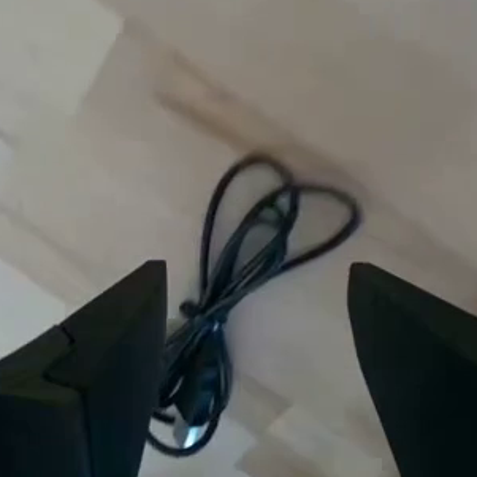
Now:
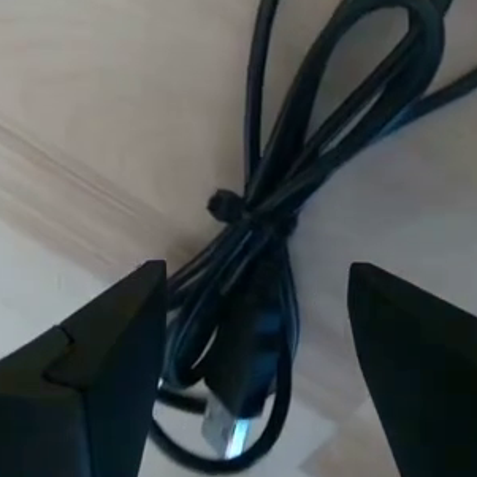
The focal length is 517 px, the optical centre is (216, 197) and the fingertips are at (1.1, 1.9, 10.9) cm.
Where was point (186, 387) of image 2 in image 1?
[164, 408]
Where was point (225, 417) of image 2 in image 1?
[185, 425]
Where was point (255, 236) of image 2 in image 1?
[202, 327]
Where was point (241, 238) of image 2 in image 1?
[197, 326]
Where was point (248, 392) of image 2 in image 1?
[196, 412]
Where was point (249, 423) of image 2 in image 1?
[197, 429]
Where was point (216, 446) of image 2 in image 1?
[179, 441]
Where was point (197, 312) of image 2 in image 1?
[171, 365]
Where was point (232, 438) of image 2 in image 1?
[187, 436]
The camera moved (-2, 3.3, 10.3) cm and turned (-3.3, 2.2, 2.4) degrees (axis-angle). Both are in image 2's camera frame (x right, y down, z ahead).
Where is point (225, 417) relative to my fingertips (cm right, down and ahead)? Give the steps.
Match in image 1: (185, 425)
Lens distortion: small
Corrected for the turn = (185, 425) rotated by (3.3, -2.2, -2.4) degrees = (175, 392)
Disparity in x = 175 − 225 = -50 px
Pixels from centre = 175 − 216 = -41 px
Depth = (focal length × move right − pixels from centre × move ahead) ÷ disparity = (517 × (-2) − (-41) × 10.3) ÷ (-50) = (-1034 − (-422.3)) ÷ (-50) = -611.7 ÷ (-50) = 12.2 cm
Right of the camera = (x − centre x) × depth ÷ focal length = (225 − 216) × 12.2 ÷ 517 = 0.2 cm
Down from the camera = (y − centre y) × depth ÷ focal length = (417 − 197) × 12.2 ÷ 517 = 5.2 cm
Offset = (right, down, depth) − fingertips = (0.2, 5.2, 12.2) − (1.1, 1.9, 10.9) = (-0.9, 3.3, 1.3) cm
Is that point where the fingertips would close? no
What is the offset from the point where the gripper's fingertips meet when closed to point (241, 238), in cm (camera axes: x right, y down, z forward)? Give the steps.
Match in image 1: (197, 326)
Lens distortion: small
Corrected for the turn = (197, 326) rotated by (3.3, -2.2, -2.4) degrees = (182, 296)
Disparity in x = 182 − 241 = -59 px
Pixels from centre = 182 − 216 = -34 px
Depth = (focal length × move right − pixels from centre × move ahead) ÷ disparity = (517 × (-2) − (-34) × 10.3) ÷ (-59) = (-1034 − (-350.2)) ÷ (-59) = -683.8 ÷ (-59) = 11.6 cm
Right of the camera = (x − centre x) × depth ÷ focal length = (241 − 216) × 11.6 ÷ 517 = 0.6 cm
Down from the camera = (y − centre y) × depth ÷ focal length = (238 − 197) × 11.6 ÷ 517 = 0.9 cm
Offset = (right, down, depth) − fingertips = (0.6, 0.9, 11.6) − (1.1, 1.9, 10.9) = (-0.5, -1.0, 0.7) cm
Is that point where the fingertips would close? maybe
